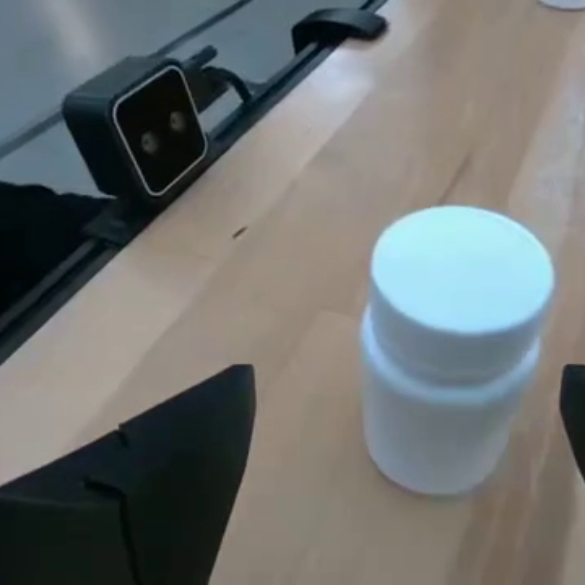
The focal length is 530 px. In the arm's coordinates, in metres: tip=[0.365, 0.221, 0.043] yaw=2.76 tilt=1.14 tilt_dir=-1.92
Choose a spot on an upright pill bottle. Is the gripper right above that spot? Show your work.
Upright pill bottle: pixel (455, 345)
Where the gripper would land: (405, 384)
Error right in the picture ≈ 0.008 m
Error up in the picture ≈ -0.002 m
Picture right, in the arm's axes = (cos(yaw), sin(yaw)) = (cos(2.76), sin(2.76)) = (-0.928, 0.372)
Picture up, in the arm's axes = (-sin(yaw), cos(yaw)) = (-0.372, -0.928)
Move = error right × picture right + error up × picture up = 0.008 × (-0.928, 0.372) + (-0.002) × (-0.372, -0.928) = (-0.007, 0.005) m
New position = tip + move = (0.365, 0.221) + (-0.007, 0.005) = (0.358, 0.226) m
Distance to move = √((-0.007)² + 0.005²) = 0.009 m
Lined up (within 0.02 m)? 0.009 < 0.02, so yes
